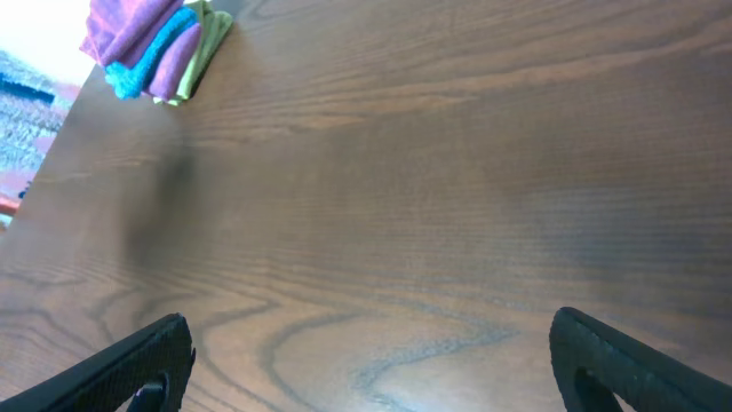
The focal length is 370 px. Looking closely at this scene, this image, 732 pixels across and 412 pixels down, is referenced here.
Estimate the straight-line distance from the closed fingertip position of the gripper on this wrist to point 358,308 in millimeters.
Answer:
193

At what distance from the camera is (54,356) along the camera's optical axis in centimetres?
47.8

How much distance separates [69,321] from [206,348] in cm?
28.9

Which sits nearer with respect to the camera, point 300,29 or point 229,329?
point 229,329

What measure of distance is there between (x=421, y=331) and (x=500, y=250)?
76mm

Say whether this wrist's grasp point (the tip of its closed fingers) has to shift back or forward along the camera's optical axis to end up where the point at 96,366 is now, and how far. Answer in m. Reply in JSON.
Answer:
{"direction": "back", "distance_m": 0.029}

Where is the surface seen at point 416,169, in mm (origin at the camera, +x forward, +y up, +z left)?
(304, 28, -44)

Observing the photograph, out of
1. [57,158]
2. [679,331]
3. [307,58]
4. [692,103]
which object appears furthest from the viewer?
[57,158]

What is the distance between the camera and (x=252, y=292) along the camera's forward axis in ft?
1.131

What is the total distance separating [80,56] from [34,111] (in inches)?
7.60

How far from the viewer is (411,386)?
0.241 metres

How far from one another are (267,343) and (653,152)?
311 mm

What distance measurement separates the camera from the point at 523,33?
30.3cm

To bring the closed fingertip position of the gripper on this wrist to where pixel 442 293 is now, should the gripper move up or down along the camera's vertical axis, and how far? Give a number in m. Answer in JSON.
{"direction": "down", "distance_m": 0.026}

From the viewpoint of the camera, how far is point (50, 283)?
0.566 metres

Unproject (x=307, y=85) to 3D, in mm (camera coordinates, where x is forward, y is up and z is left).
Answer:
(426, 137, 64)

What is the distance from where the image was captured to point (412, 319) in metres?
0.258

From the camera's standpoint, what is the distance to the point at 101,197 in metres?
0.592

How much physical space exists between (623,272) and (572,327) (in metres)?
0.156

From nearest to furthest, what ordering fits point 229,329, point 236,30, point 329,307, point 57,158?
point 329,307
point 229,329
point 236,30
point 57,158

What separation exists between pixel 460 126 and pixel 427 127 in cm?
2.9

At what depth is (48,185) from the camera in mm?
745

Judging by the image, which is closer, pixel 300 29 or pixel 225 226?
pixel 225 226

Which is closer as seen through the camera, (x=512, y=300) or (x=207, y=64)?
(x=512, y=300)

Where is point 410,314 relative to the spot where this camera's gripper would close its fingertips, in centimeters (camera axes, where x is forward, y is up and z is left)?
(16.6, -4.2, -3.3)

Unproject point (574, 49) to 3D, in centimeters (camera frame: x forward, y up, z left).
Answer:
(27.4, 11.5, -15.8)

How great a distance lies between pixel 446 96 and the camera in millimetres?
318
